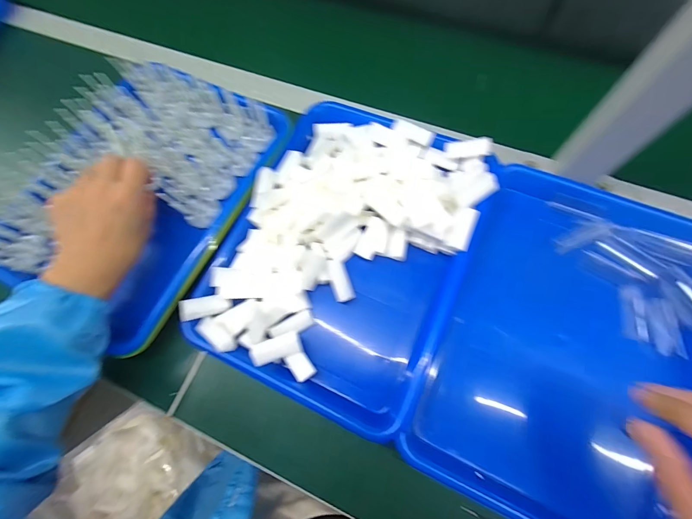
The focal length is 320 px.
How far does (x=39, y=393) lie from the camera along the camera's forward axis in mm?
253

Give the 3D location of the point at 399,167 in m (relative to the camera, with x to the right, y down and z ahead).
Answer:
(0.061, -0.105, 0.366)

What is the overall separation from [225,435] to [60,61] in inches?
29.07

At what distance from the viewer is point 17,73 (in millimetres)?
560

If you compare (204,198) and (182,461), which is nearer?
(204,198)

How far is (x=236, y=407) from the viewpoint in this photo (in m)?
0.346

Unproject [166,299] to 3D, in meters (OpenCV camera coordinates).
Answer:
(-0.187, 0.042, 0.335)

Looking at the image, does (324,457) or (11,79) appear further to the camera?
(11,79)

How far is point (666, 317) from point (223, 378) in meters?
0.450

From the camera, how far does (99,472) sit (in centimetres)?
62.7

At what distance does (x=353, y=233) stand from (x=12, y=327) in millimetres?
297

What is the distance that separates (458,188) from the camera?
34.4 centimetres

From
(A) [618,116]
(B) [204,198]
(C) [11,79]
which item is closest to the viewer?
(A) [618,116]

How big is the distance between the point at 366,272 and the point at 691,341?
12.14 inches

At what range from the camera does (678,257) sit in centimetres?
31.4

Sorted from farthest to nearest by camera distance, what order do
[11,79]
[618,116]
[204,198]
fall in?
[11,79] → [204,198] → [618,116]

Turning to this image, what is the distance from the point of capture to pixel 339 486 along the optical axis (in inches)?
12.59

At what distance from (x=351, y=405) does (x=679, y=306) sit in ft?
1.070

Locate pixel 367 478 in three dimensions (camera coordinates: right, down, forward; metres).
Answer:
(0.022, 0.222, 0.326)

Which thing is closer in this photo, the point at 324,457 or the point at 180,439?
the point at 324,457

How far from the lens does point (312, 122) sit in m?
0.409

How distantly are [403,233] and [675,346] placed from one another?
275mm

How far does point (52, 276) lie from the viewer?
0.283 m
